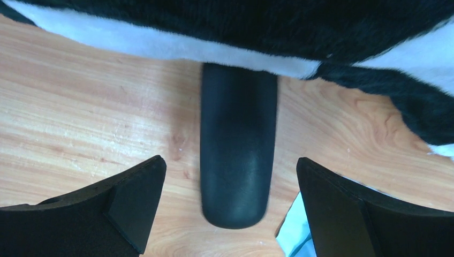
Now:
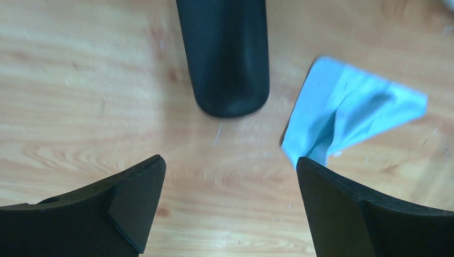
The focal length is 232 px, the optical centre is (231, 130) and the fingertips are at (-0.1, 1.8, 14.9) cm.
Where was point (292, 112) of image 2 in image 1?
[289, 210]
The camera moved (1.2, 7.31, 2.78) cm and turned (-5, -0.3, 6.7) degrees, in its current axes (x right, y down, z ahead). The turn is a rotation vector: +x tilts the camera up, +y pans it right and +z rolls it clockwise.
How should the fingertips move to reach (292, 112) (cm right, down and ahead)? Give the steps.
Match in image 1: (289, 210)
Lens distortion: small
With the camera's turn undone = (289, 210) rotated by (5, 0.3, -6.7) degrees = (296, 181)
Disparity in y = 181 − 112 = 69 px
Pixels from centre = 181 − 130 = 51 px
Depth = (focal length × move down − pixels from centre × move ahead) / disparity = (232 × 7.31 − 51 × 2.78) / 69 = (1695.92 − 141.78) / 69 = 1554.14 / 69 = 22.5 cm
Right of the camera = (x − centre x) × depth / focal length = (292 − 231) × 22.5 / 232 = 5.9 cm
Down from the camera = (y − centre y) × depth / focal length = (112 − 130) × 22.5 / 232 = -1.7 cm
From the fingertips = (right, down, depth) − fingertips = (5.9, -1.7, 22.5) − (-0.1, 1.8, 14.9) = (6.0, -3.5, 7.6) cm
Between the fingers? no
